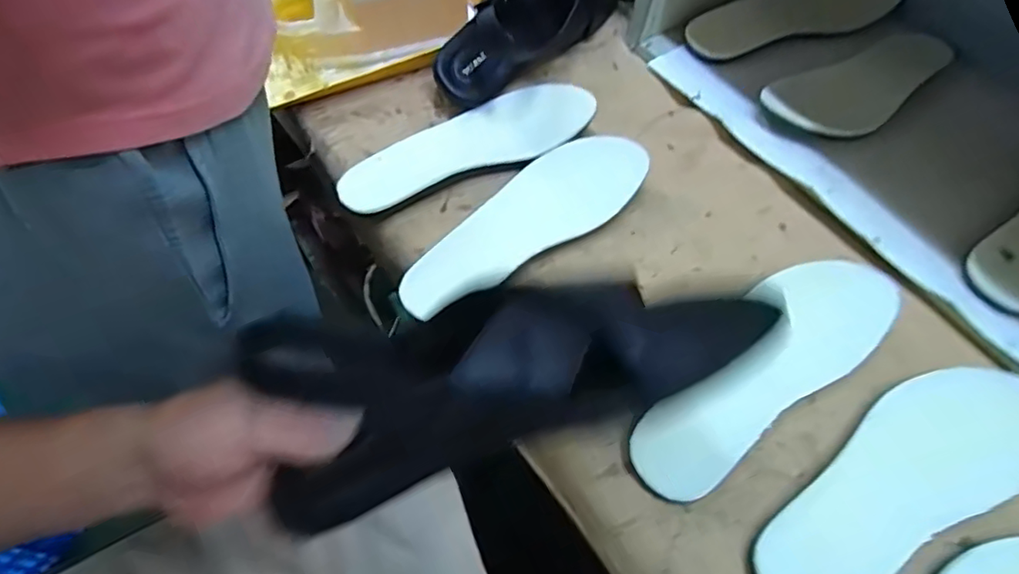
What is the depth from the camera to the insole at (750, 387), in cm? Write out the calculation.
Edges: (635, 473), (876, 269)
Physical size parallel to the image plane ≈ 23.0 cm
Size in pixels = √((876 − 635)² + (473 − 269)²) = 316 px
Focal length ≈ 580 px
Distance = focal length × physical size / size in pixels = 580 × 23.0 / 316 = 42.2 cm
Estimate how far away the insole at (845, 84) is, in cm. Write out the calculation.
Edges: (778, 117), (952, 49)
Physical size parallel to the image plane ≈ 18.1 cm
Size in pixels = √((952 − 778)² + (117 − 49)²) = 187 px
Distance = focal length × physical size / size in pixels = 580 × 18.1 / 187 = 56.1 cm
